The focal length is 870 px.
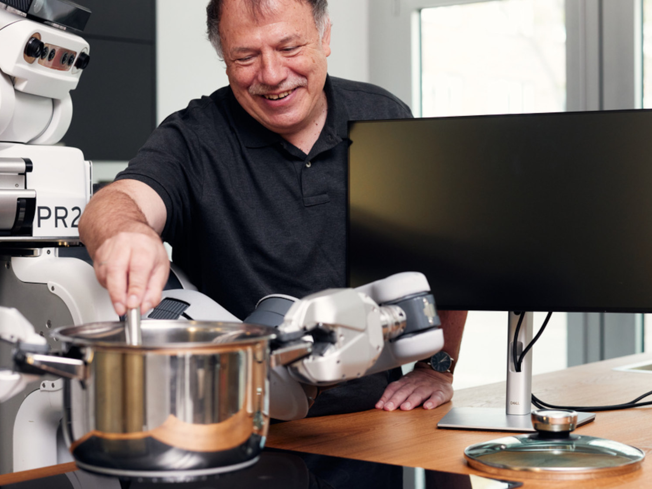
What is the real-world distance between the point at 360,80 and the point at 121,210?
308cm

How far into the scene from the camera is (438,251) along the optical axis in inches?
47.8

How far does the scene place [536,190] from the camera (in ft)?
3.85

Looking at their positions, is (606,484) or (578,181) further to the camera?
(578,181)

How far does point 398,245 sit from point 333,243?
27 centimetres

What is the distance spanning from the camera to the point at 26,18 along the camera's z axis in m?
1.34

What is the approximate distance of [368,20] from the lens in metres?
4.05

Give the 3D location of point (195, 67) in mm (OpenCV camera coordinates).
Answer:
(-513, -699, 3409)

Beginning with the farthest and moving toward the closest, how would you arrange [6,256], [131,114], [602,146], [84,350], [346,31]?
[346,31] → [131,114] → [6,256] → [602,146] → [84,350]

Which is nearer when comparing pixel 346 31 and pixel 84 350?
pixel 84 350

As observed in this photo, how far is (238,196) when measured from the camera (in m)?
1.51

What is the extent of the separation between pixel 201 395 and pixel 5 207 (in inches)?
32.3

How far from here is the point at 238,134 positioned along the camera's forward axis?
154 centimetres

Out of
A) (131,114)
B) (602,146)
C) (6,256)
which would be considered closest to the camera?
(602,146)

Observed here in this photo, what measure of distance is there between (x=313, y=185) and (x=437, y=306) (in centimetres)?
39

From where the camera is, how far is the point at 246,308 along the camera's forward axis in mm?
1505

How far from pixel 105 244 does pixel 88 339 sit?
25cm

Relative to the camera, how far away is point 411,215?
4.06 feet

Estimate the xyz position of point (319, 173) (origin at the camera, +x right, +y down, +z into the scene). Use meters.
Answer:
(-0.01, -0.12, 1.50)

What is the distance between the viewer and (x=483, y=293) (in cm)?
119

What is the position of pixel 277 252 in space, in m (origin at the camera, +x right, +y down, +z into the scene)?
(-0.08, 0.01, 1.48)

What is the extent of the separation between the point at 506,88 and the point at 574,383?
7.55 feet

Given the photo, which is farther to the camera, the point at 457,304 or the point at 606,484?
the point at 457,304
